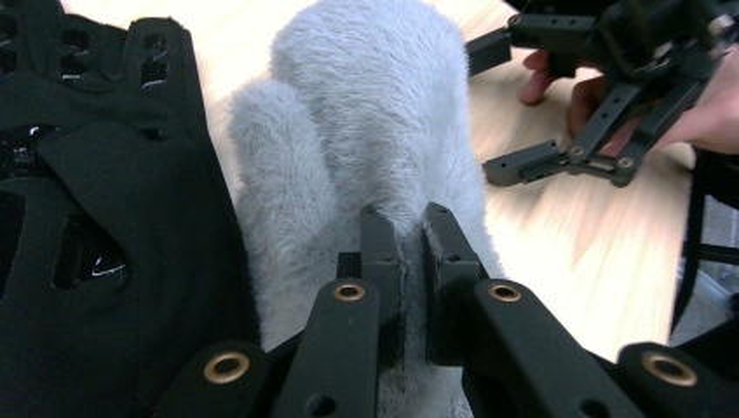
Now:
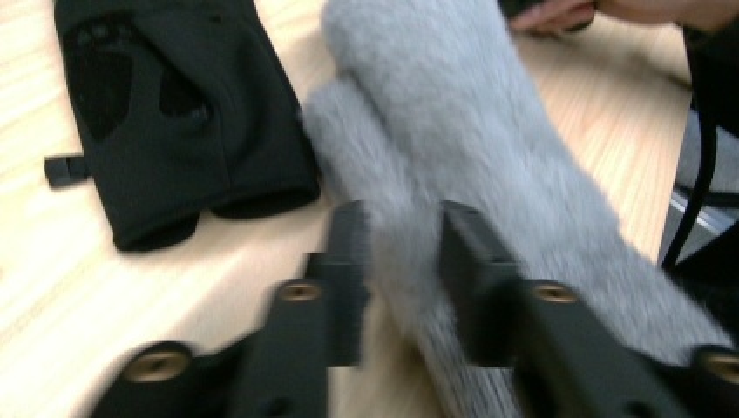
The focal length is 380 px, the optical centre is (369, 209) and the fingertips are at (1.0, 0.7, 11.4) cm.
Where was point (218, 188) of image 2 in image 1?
[119, 411]
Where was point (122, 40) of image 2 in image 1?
[17, 171]
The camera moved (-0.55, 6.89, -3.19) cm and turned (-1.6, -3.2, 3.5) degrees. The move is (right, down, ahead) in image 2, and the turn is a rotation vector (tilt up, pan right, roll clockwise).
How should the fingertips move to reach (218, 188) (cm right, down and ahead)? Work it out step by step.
Same point in image 1: (119, 411)
Lens distortion: small
Without the rotation = (119, 411) rotated by (1.6, 3.2, -3.5) degrees = (163, 405)
Parallax in y = 405 - 188 = 217 px
Pixels from centre = 405 - 209 = 196 px
Depth = (focal length × move down - pixels from centre × move ahead) / parallax = (380 × 6.89 - 196 × (-3.19)) / 217 = (2618.2 - (-625.24)) / 217 = 3243.44 / 217 = 14.9 cm
Right of the camera = (x - centre x) × depth / focal length = (218 - 369) × 14.9 / 380 = -5.9 cm
Down from the camera = (y - centre y) × depth / focal length = (188 - 209) × 14.9 / 380 = -0.8 cm
Offset = (right, down, depth) - fingertips = (-5.9, -0.8, 14.9) - (1.0, 0.7, 11.4) = (-6.9, -1.5, 3.5) cm
Would the fingertips close on that exact spot? no
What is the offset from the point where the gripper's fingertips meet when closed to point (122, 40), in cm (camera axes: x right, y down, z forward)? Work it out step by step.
Same point in image 1: (17, 171)
Lens distortion: small
Without the rotation = (17, 171) rotated by (1.6, 3.2, -3.5) degrees = (52, 182)
Parallax in y = 182 - 40 = 142 px
Pixels from centre = 182 - 209 = -27 px
Depth = (focal length × move down - pixels from centre × move ahead) / parallax = (380 × 6.89 - (-27) × (-3.19)) / 142 = (2618.2 - 86.13) / 142 = 2532.07 / 142 = 17.8 cm
Right of the camera ≈ -11.7 cm
Down from the camera ≈ -8.0 cm
Offset = (right, down, depth) - fingertips = (-11.7, -8.0, 17.8) - (1.0, 0.7, 11.4) = (-12.7, -8.7, 6.4) cm
Would the fingertips close on that exact spot? no
